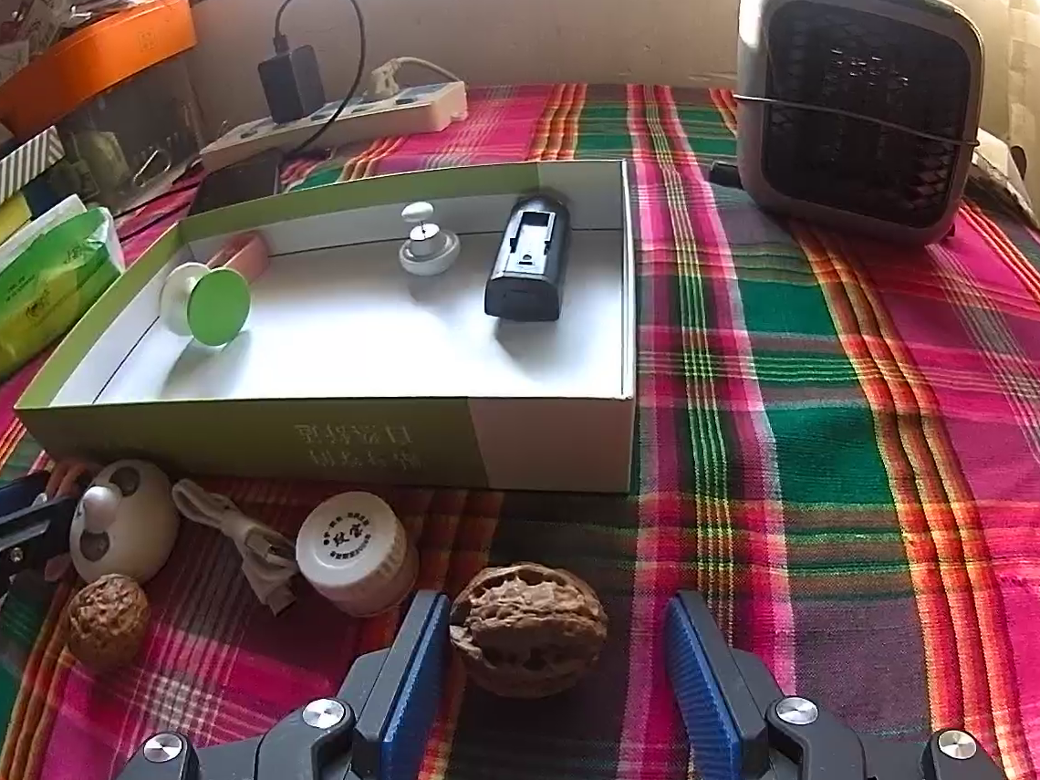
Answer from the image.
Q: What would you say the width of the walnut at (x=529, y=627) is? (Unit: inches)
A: Just about 1.2 inches.
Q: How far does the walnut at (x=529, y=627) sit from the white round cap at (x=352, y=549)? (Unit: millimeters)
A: Close to 48 millimeters.
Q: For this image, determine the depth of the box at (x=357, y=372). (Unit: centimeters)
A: Roughly 18.9 centimeters.
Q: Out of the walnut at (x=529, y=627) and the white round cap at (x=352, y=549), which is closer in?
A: The walnut sits closer.
